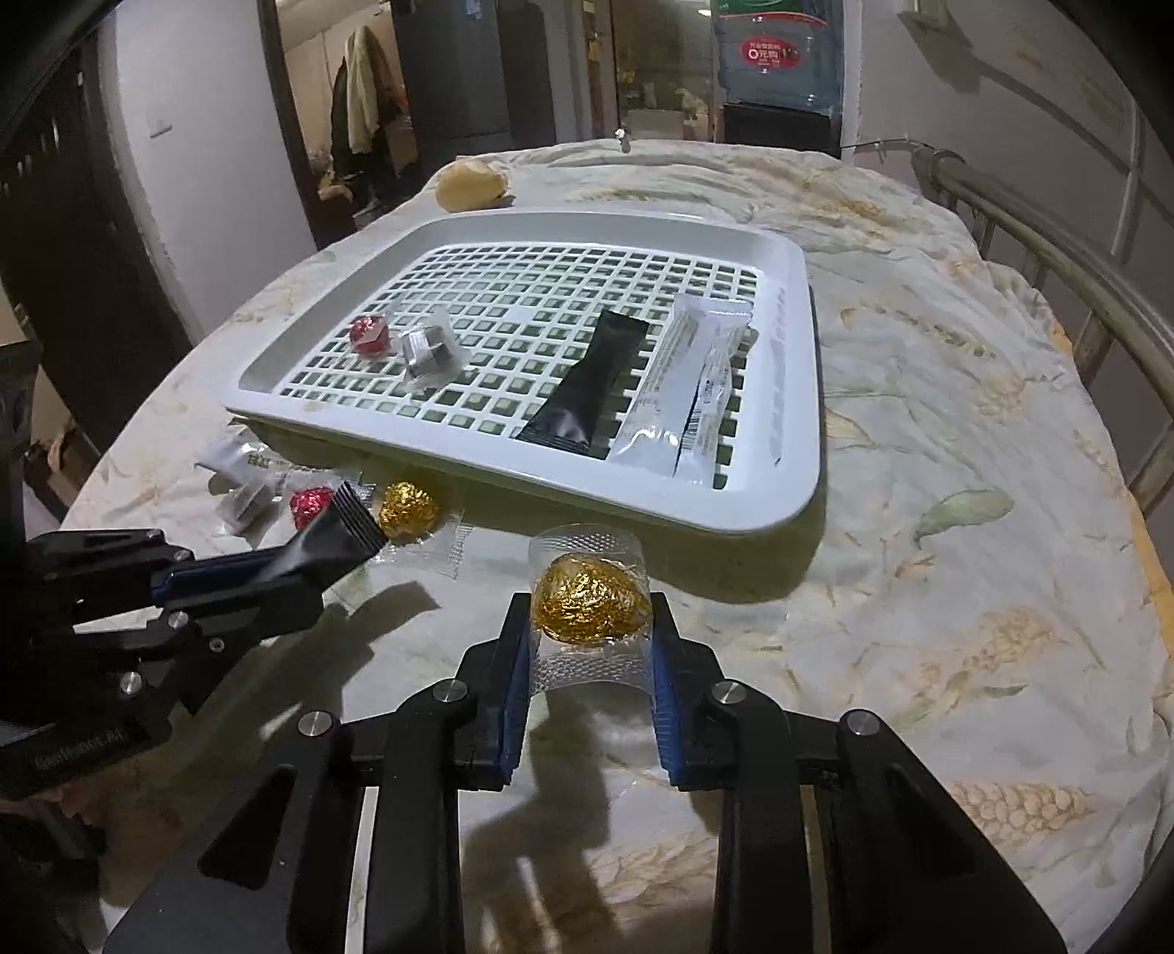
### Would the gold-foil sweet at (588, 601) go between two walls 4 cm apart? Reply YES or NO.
YES

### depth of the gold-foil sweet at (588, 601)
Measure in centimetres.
approximately 10.1 cm

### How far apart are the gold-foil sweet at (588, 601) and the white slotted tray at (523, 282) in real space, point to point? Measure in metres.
approximately 0.242 m

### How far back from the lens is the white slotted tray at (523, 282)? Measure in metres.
approximately 0.275 m

